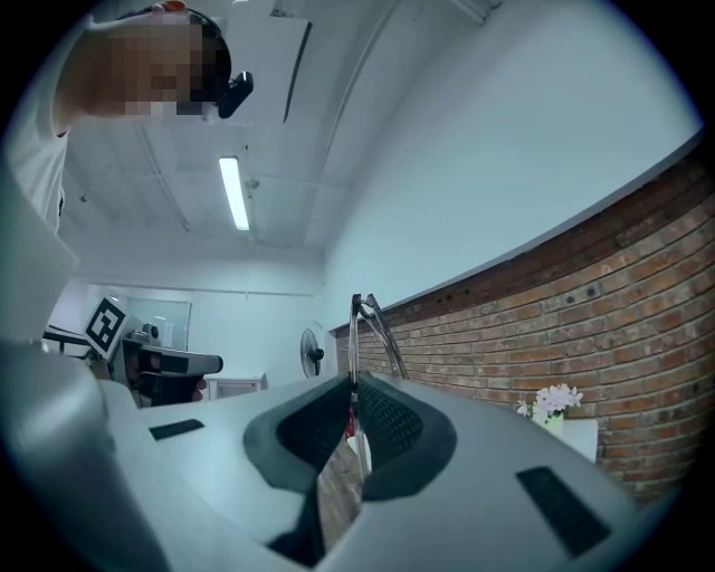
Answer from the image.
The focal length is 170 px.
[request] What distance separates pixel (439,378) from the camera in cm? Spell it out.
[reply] Eighty-eight centimetres.
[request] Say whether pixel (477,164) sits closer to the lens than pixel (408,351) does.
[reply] Yes.
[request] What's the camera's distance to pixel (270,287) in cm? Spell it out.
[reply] Two hundred eighty-two centimetres.
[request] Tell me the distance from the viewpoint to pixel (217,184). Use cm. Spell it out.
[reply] One hundred seventy-four centimetres.
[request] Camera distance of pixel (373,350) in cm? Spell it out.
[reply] One hundred sixty-five centimetres.
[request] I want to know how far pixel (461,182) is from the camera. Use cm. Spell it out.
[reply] Sixty-five centimetres.
